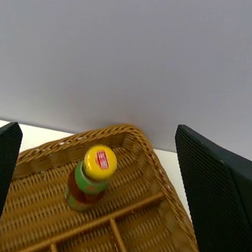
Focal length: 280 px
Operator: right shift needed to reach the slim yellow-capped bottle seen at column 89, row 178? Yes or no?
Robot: no
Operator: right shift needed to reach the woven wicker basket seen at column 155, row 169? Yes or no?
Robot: yes
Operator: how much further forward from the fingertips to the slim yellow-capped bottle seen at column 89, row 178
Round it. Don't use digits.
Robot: four centimetres
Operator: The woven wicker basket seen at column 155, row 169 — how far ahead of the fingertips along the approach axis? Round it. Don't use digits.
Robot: eleven centimetres
